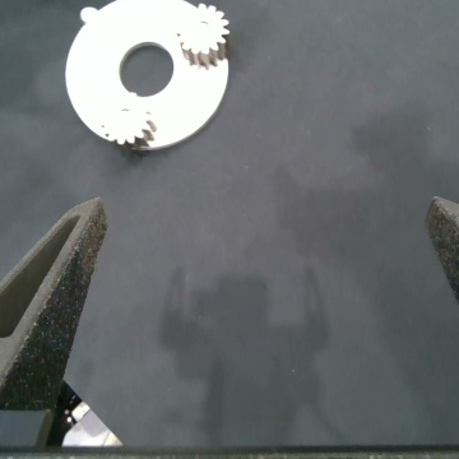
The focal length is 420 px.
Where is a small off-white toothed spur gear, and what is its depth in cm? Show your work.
Pixel: (203, 31)
Opposite edges: (180, 31), (225, 39)
Apparent size = √((225 − 180)² + (39 − 31)²) = 46 px
Real size ≈ 3.8 cm
Distance = focal length × real size ÷ apparent size = 420 × 3.8 ÷ 46 = 34.7 cm
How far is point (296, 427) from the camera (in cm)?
32.1
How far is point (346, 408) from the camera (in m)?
0.32
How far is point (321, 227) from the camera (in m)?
0.34
